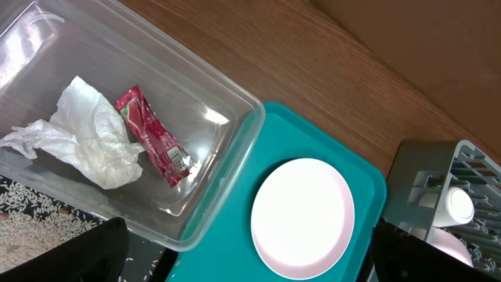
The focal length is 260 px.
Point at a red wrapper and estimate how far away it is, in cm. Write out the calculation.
Pixel: (169, 157)
Edge pixels: (124, 95), (183, 176)
Span in the image = √((183 - 124)² + (176 - 95)²) = 100 px
Actual span ≈ 12.7 cm
Depth = focal length × actual span / span in the image = 260 × 12.7 / 100 = 33.0 cm
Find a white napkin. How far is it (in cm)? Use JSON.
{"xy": [82, 136], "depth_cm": 28.5}
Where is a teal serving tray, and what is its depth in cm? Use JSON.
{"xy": [223, 261], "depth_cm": 36.9}
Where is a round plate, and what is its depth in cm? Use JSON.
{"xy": [303, 208], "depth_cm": 41.6}
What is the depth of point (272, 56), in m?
0.421
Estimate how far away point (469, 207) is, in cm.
40.0
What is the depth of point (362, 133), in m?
0.476
